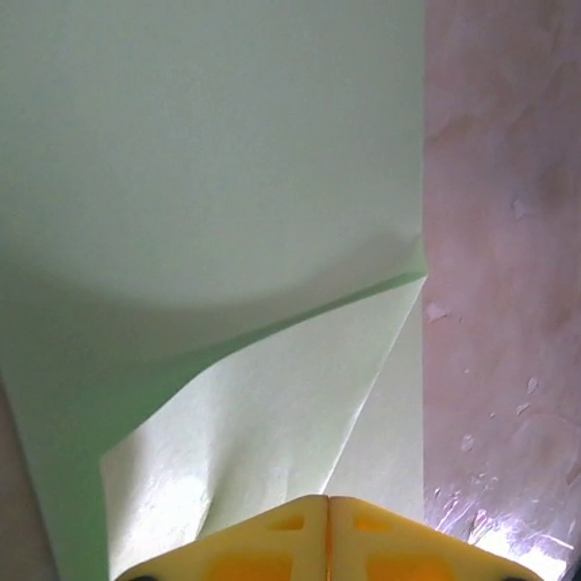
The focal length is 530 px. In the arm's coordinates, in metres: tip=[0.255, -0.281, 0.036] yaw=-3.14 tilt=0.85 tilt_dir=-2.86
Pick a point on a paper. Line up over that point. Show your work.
Paper: at (185, 179)
Spot straight below the gripper: (249, 478)
Error right in the image ≈ -0.011 m
Error up in the image ≈ 0.058 m
Image right, in the arm's axes = (cos(yaw), sin(yaw)) = (cos(-3.14), sin(-3.14)) = (-1.000, -0.002)
Image up, in the arm's axes = (-sin(yaw), cos(yaw)) = (0.002, -1.000)
Move = error right × image right + error up × image up = -0.011 × (-1.000, -0.002) + 0.058 × (0.002, -1.000) = (0.011, -0.058) m
Target = tip + move = (0.255, -0.281) + (0.011, -0.058) = (0.266, -0.339) m
Length of the move = √(0.011² + (-0.058)²) = 0.059 m
Already lined up (within 0.02 m)? 0.059 ≥ 0.02, so no
